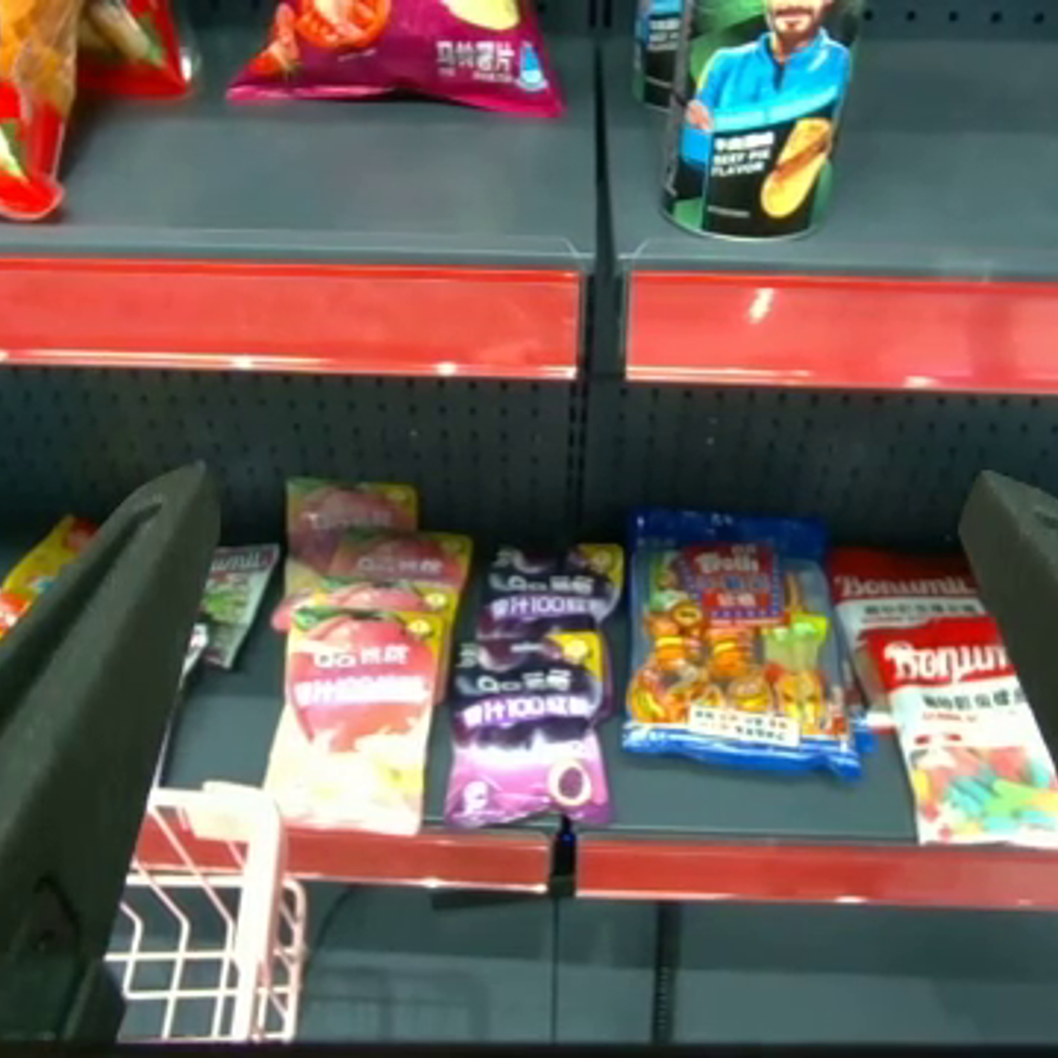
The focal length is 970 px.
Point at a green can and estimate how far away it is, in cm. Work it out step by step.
Location: (765, 60)
Opposite edges: (670, 99), (839, 127)
Span in the image = sqrt((839 - 670)^2 + (127 - 99)^2) = 171 px
Actual span: about 6.2 cm
Depth = focal length * actual span / span in the image = 970 * 6.2 / 171 = 35.2 cm
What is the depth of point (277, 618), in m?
0.752
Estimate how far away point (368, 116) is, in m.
0.480
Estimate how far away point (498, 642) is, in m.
0.737
